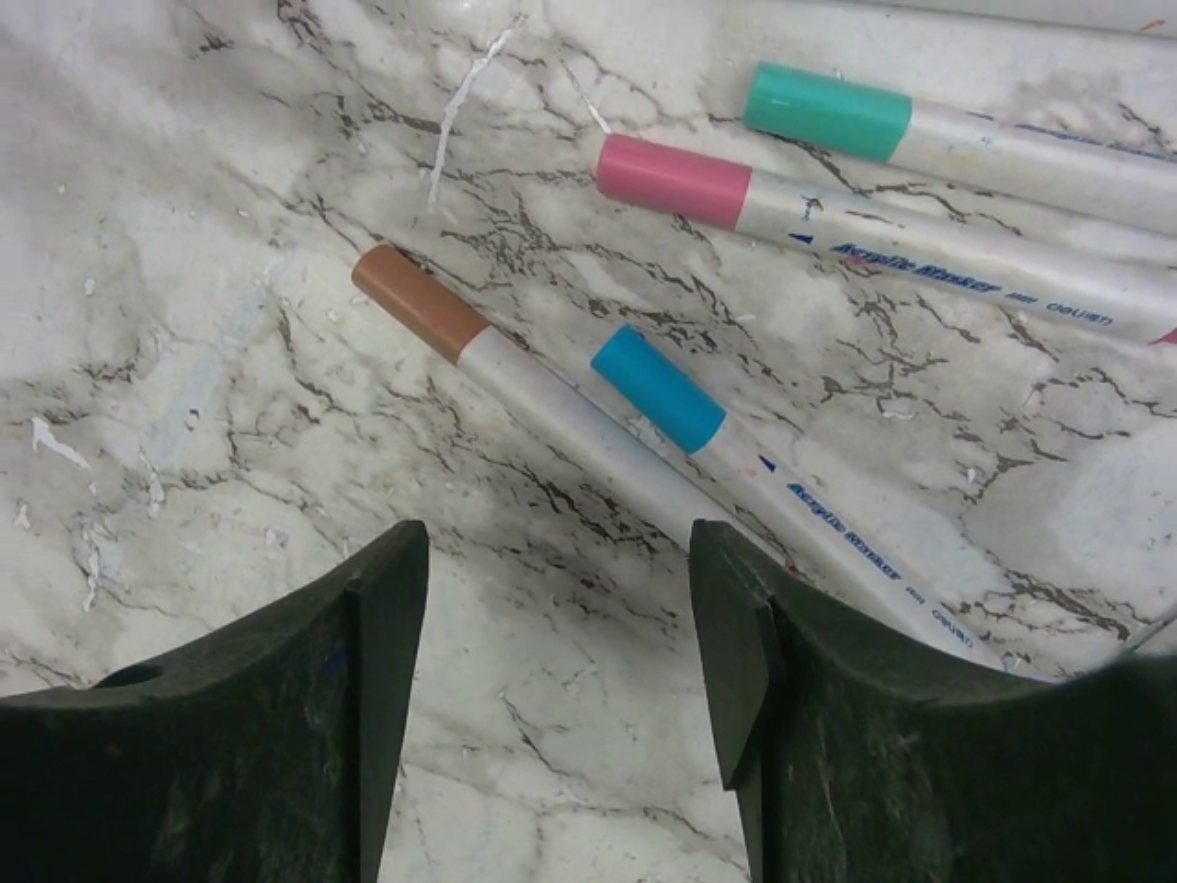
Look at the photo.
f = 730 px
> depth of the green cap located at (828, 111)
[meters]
0.137 m
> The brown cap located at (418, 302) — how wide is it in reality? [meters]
0.012 m
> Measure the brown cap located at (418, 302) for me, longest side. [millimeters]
31 mm
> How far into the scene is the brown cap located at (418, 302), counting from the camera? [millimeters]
160 mm
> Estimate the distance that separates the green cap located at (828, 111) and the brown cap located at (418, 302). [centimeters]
9.2 cm
